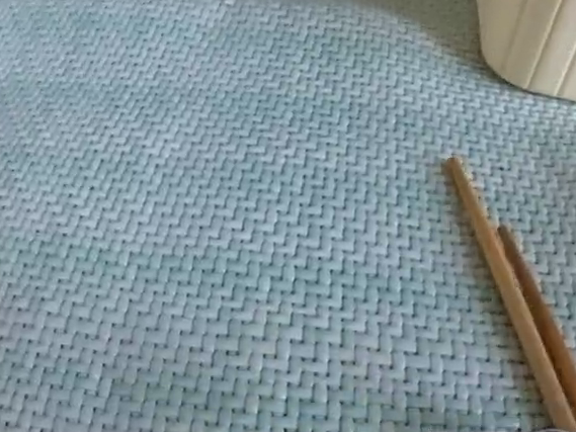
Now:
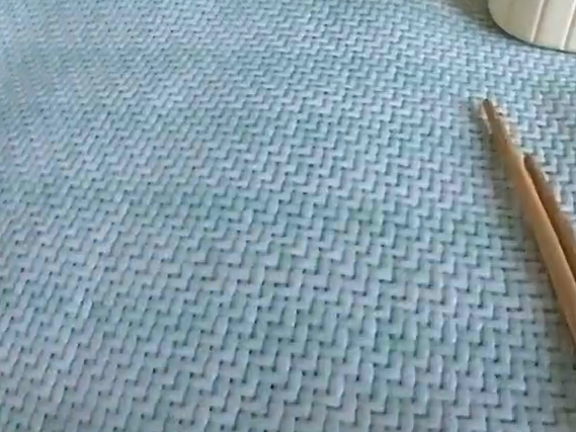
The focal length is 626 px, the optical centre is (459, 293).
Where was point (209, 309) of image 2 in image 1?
[237, 386]
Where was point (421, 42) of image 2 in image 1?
[418, 87]
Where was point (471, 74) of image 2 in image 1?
[469, 123]
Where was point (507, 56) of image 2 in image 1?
[502, 102]
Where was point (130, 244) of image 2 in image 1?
[144, 313]
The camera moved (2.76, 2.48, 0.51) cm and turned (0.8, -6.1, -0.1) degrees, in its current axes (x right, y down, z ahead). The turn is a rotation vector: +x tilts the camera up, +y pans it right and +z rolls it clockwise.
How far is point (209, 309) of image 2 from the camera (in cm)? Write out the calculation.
Match in image 1: (237, 386)
Lens distortion: too large to triangulate
Estimated depth ≈ 17.4 cm
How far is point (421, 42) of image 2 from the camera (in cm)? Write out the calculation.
Match in image 1: (418, 87)
Lens distortion: too large to triangulate
Estimated depth ≈ 26.6 cm
